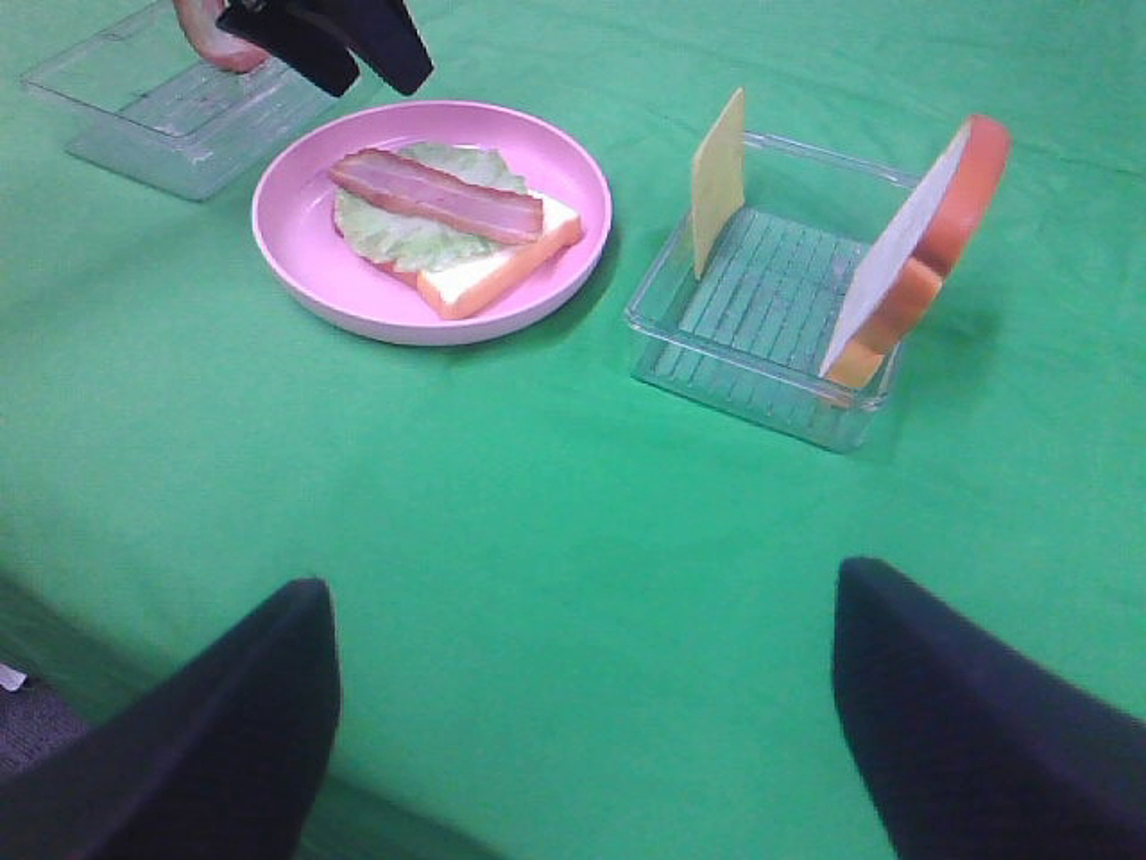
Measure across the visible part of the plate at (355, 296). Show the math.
Actual span ~ 20.0 cm
Edges: (253, 223), (609, 223)
Apparent span = 609 - 253 = 356 px
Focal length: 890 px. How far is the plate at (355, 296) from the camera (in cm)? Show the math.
Distance = focal length * actual span / apparent span = 890 * 20.0 / 356 = 50.0 cm
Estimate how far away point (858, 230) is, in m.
0.57
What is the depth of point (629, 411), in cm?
46.3
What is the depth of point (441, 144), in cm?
59.0
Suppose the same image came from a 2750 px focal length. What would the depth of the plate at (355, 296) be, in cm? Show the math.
Distance = focal length * actual span / apparent span = 2750 * 20.0 / 356 = 154.5 cm
